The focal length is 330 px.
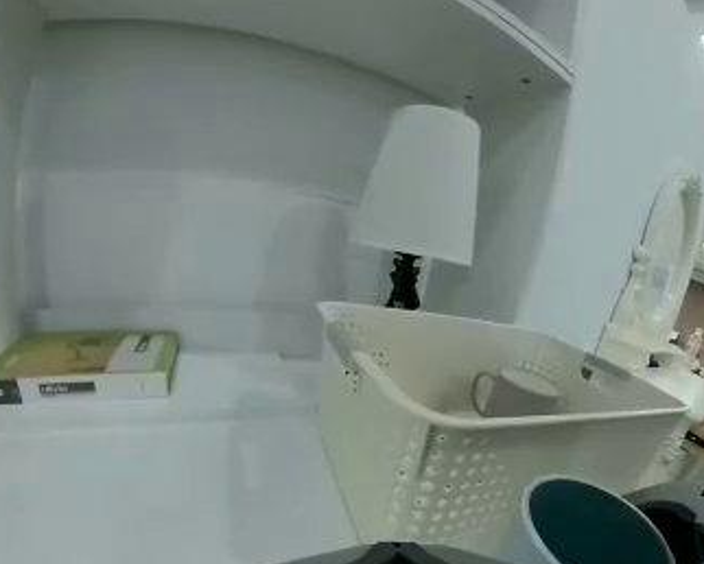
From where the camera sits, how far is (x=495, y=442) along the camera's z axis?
143 mm

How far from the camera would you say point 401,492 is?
14.6cm

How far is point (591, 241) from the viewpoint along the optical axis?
0.875m

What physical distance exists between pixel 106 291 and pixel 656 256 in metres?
1.581

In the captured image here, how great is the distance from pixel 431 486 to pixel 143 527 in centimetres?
21.4

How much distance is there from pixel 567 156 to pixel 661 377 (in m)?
1.121

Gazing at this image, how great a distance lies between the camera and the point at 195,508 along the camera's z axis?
0.207 m

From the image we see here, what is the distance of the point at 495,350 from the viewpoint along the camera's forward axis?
43.6 centimetres

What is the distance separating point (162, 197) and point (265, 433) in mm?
385

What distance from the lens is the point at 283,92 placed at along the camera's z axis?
52.6 centimetres

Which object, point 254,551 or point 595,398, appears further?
point 595,398

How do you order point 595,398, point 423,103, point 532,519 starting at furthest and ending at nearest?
point 423,103, point 595,398, point 532,519

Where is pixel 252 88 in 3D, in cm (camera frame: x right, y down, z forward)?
(-15.4, -30.4, 50.8)

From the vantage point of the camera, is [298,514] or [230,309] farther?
[230,309]

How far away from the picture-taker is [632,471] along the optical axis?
0.718ft

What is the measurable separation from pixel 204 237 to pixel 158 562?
451 millimetres

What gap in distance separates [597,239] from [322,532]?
3.575ft

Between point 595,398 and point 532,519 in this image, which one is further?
point 595,398

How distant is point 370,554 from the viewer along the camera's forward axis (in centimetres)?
7.9

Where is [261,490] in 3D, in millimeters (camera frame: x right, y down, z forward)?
(-82, 171, 239)

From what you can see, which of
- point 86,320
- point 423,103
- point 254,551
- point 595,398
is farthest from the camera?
point 423,103

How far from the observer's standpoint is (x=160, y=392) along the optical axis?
347mm

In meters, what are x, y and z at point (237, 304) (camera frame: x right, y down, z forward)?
(-0.191, 0.033, 0.549)
